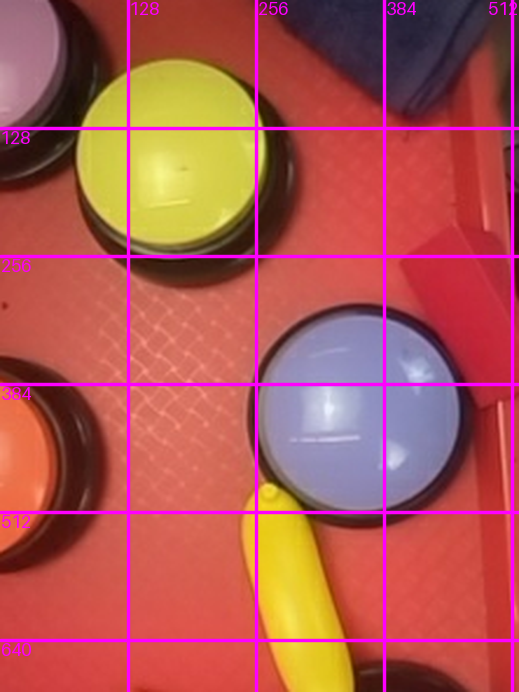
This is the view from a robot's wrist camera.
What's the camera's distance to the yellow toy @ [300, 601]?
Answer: 277 mm
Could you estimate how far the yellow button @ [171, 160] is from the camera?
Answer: 297 mm
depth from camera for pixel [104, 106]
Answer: 307 mm
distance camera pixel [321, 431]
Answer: 278 mm
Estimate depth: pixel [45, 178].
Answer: 340 mm
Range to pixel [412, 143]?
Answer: 315 mm
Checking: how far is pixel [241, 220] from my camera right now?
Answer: 301 mm
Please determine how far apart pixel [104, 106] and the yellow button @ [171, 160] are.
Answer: 36 mm
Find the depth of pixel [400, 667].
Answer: 285 mm
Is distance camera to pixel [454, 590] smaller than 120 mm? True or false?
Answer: false
